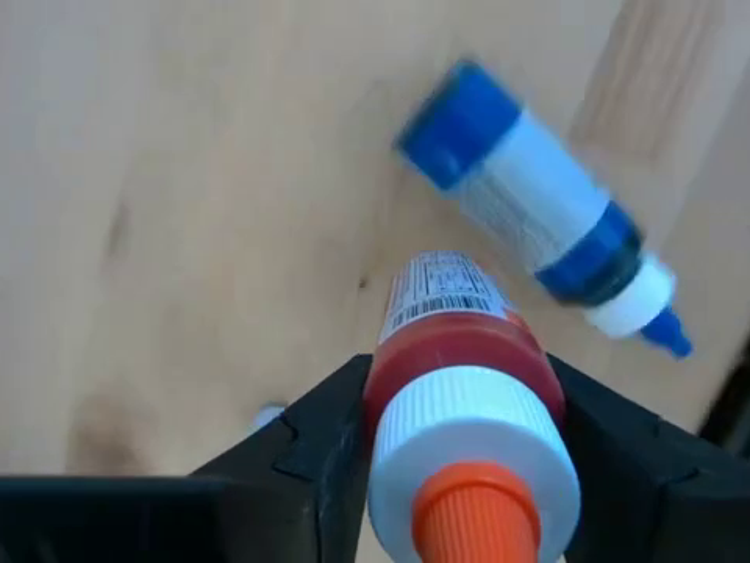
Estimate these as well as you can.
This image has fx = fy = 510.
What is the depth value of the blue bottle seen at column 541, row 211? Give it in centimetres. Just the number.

14.1

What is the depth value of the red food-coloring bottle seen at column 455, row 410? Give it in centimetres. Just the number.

6.4

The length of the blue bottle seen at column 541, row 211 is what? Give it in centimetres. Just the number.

11.2

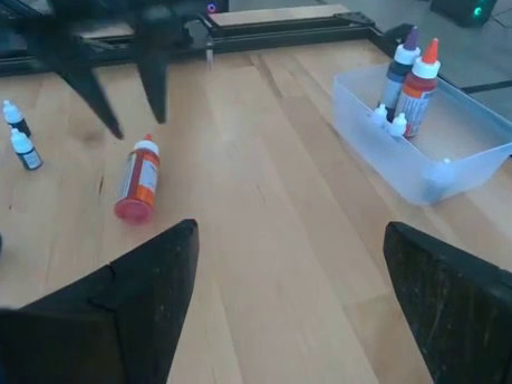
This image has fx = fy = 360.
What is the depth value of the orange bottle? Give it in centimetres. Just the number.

34.9

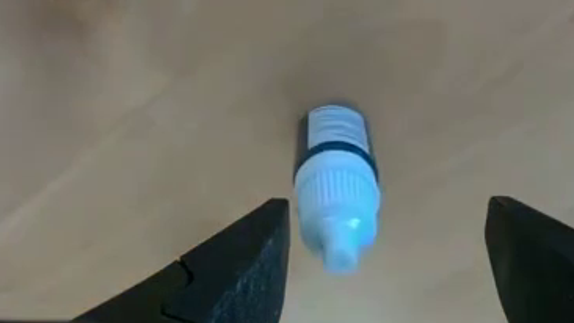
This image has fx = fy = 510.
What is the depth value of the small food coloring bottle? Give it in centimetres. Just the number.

9.7

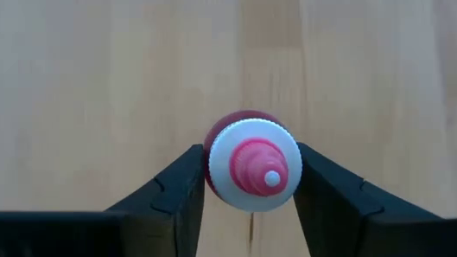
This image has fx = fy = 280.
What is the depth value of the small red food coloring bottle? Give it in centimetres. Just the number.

8.5

